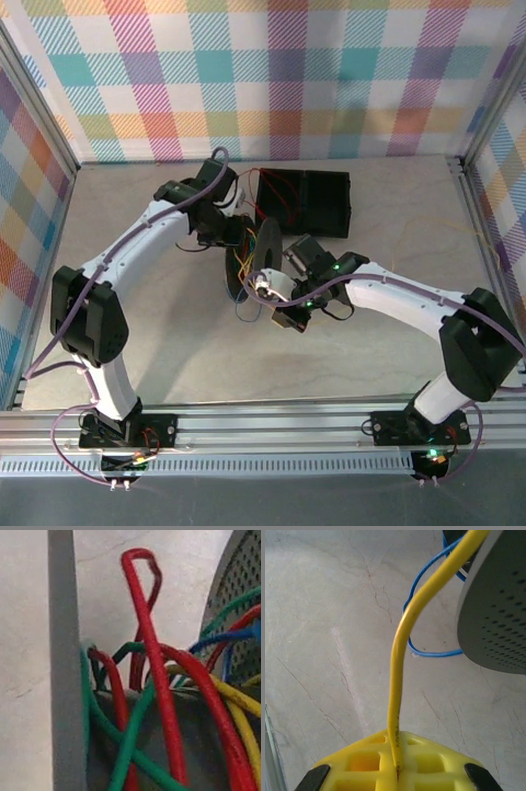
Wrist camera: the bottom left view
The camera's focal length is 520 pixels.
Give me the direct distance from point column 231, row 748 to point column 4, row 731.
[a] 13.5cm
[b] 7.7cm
[a]

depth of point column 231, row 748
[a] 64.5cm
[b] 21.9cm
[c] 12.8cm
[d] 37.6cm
[c]

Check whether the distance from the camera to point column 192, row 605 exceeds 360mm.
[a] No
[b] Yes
[a]

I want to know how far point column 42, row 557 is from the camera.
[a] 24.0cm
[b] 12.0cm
[a]

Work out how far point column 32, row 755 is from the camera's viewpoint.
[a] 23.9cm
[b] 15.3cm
[a]

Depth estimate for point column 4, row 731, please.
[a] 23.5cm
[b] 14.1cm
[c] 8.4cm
[a]

